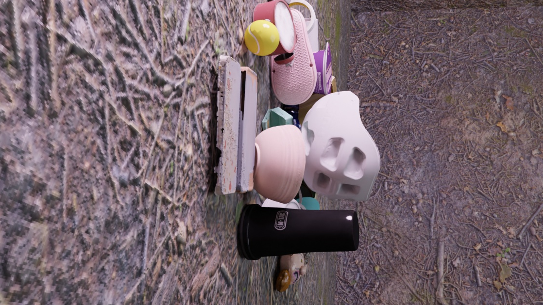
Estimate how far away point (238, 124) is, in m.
0.71
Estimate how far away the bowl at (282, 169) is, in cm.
83.6
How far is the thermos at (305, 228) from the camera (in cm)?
83.1
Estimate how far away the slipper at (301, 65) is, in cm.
102.7
